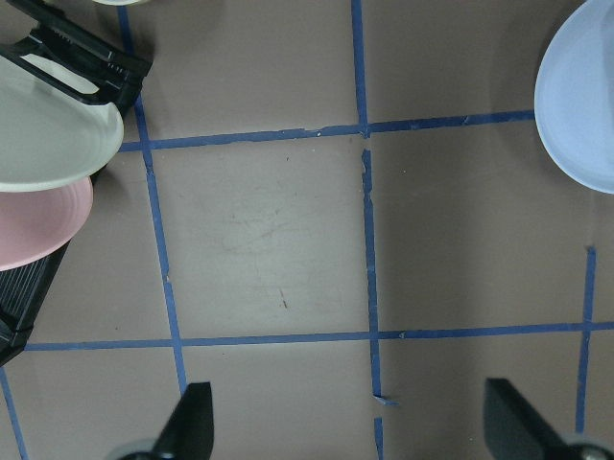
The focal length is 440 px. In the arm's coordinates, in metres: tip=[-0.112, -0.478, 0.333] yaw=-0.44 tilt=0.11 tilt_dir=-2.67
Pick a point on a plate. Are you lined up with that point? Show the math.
Plate: pixel (39, 220)
Where the gripper would land: (343, 221)
Gap right in the image ≈ -0.294 m
Gap up in the image ≈ 0.019 m
Image right, in the arm's axes = (cos(yaw), sin(yaw)) = (cos(-0.44), sin(-0.44)) = (0.905, -0.426)
Image up, in the arm's axes = (-sin(yaw), cos(yaw)) = (0.426, 0.905)
Move = gap right · image right + gap up · image up = -0.294 · (0.905, -0.426) + 0.019 · (0.426, 0.905) = (-0.258, 0.142) m
New position = tip + move = (-0.112, -0.478) + (-0.258, 0.142) = (-0.370, -0.336) m
Length of the move = √((-0.258)² + 0.142²) = 0.294 m
Lined up (within 0.02 m)? 0.294 ≥ 0.02, so no
